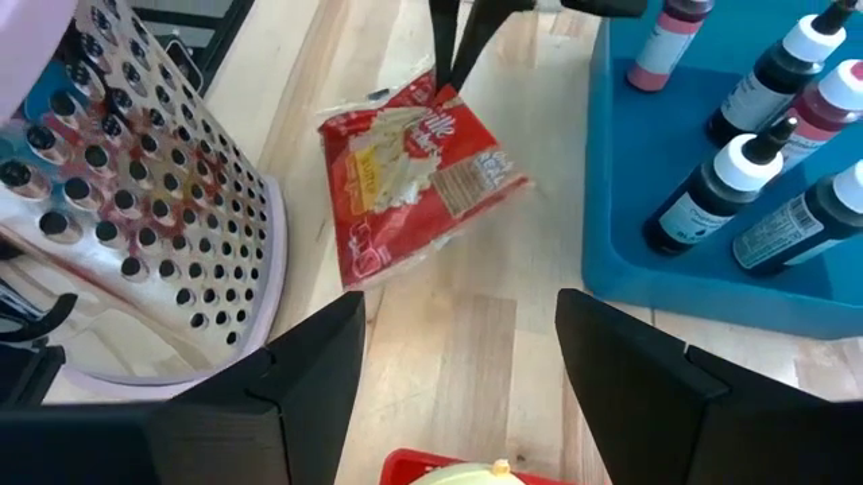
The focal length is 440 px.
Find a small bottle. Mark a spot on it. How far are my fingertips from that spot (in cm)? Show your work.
Where the fingertips would meet: at (472, 313), depth: about 10.9 cm
Small bottle: at (816, 221), depth: about 23.8 cm
Forward = object depth - fingertip depth = 23.8 - 10.9 = 12.9 cm
Right of the fingertips: about 20.3 cm
Down from the fingertips: about -2.8 cm
Straight-line distance = sqrt(forward^2 + right^2 + down^2) = sqrt(12.9^2 + 20.3^2 + (-2.8)^2) = 24.2 cm
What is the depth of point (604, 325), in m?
0.084
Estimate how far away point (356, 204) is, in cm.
25.0
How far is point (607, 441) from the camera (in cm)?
8.4
